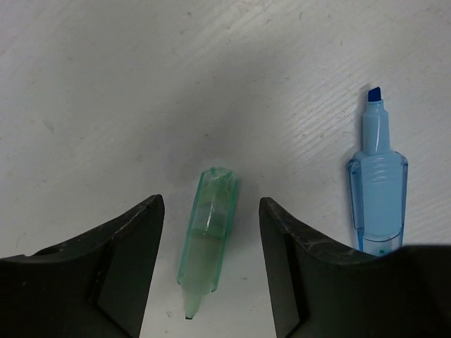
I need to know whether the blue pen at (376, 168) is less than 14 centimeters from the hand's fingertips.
yes
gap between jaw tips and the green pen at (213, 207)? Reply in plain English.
The separation between the fingertips and the green pen at (213, 207) measures 0.6 centimeters.
